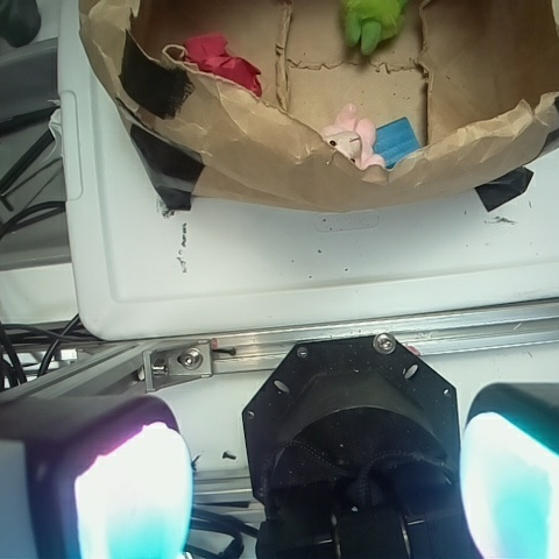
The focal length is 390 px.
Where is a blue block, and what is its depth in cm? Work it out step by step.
Pixel: (396, 142)
Opposite edges: (376, 152), (415, 132)
Apparent size = sqrt((415 - 376)^2 + (152 - 132)^2) = 44 px
Physical size ≈ 3.1 cm
Depth = focal length * physical size / apparent size = 390 * 3.1 / 44 = 27.5 cm
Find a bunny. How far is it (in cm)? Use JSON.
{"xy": [352, 138], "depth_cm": 26.7}
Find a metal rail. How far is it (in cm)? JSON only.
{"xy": [482, 333], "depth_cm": 27.5}
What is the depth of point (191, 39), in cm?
26.9
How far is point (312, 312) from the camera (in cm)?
27.4
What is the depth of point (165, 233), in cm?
27.5
